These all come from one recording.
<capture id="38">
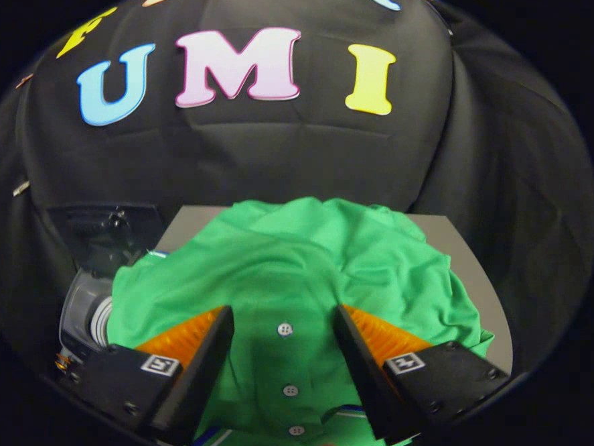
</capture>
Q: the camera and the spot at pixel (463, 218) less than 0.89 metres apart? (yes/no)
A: Yes
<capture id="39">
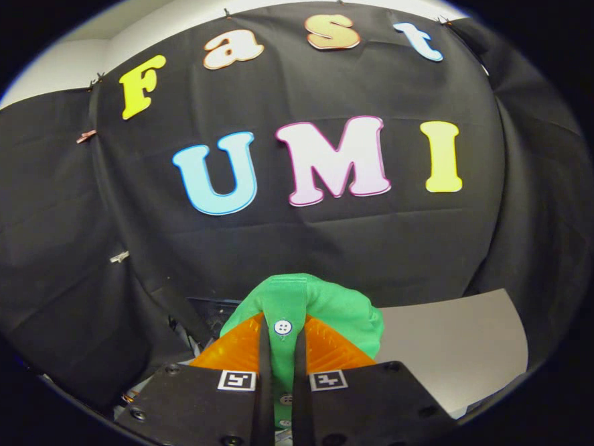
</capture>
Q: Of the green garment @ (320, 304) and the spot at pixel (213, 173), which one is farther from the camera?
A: The spot at pixel (213, 173)
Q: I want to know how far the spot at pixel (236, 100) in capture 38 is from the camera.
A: 0.517 metres
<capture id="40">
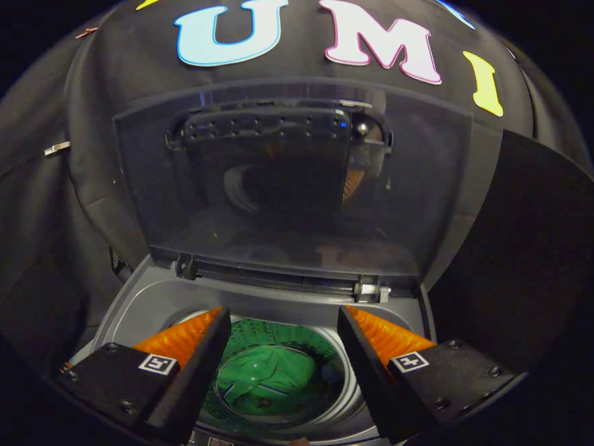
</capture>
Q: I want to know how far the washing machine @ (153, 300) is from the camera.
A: 0.238 metres
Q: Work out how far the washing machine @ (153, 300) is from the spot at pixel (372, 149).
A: 0.330 metres
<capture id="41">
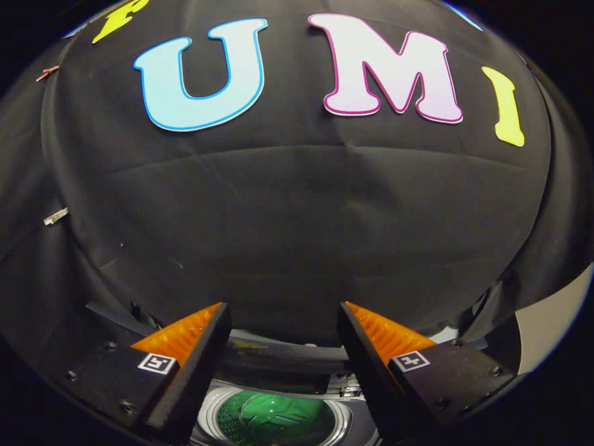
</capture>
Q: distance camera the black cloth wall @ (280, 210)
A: 0.485 metres
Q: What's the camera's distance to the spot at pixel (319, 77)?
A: 0.335 metres
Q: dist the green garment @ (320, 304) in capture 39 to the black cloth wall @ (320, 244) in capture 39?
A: 0.676 metres
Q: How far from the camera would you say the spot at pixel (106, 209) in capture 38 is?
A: 0.263 metres
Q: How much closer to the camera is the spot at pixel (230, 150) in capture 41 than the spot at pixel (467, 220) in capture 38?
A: 0.181 metres
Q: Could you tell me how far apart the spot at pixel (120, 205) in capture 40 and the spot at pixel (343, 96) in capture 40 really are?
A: 0.783 metres
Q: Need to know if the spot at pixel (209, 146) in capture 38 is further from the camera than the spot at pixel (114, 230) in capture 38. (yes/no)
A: Yes
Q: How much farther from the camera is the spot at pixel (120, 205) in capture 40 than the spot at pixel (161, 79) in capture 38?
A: 0.174 metres
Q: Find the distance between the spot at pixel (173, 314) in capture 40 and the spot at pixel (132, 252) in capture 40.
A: 0.643 metres
